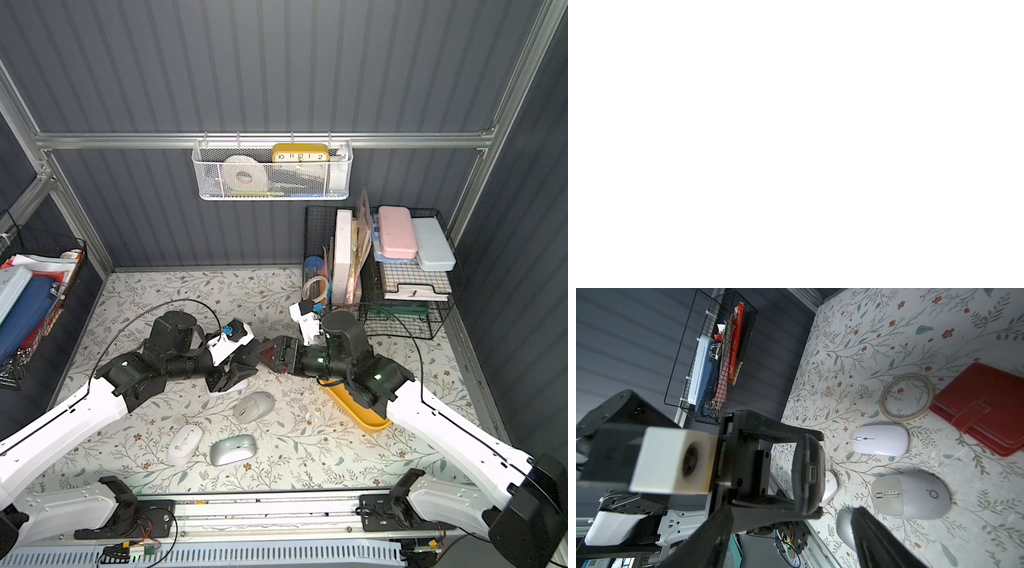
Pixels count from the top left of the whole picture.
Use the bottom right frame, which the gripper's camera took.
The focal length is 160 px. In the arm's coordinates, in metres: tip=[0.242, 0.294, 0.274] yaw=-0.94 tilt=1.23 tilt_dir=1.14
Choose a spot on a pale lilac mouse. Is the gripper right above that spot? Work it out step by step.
Pale lilac mouse: at (881, 439)
Where the gripper would land: (934, 518)
Offset right in the image ≈ -0.039 m
Offset up in the image ≈ 0.124 m
Image right, in the arm's axes = (cos(yaw), sin(yaw)) = (cos(-0.94), sin(-0.94)) = (0.590, -0.808)
Image up, in the arm's axes = (-sin(yaw), cos(yaw)) = (0.808, 0.590)
Move = offset right × image right + offset up × image up = -0.039 × (0.590, -0.808) + 0.124 × (0.808, 0.590) = (0.077, 0.105) m
Target = tip + move = (0.242, 0.294) + (0.077, 0.105) = (0.319, 0.399) m
Distance to move = √(0.077² + 0.105²) = 0.130 m
Lined up (within 0.02 m)? 0.130 ≥ 0.02, so no
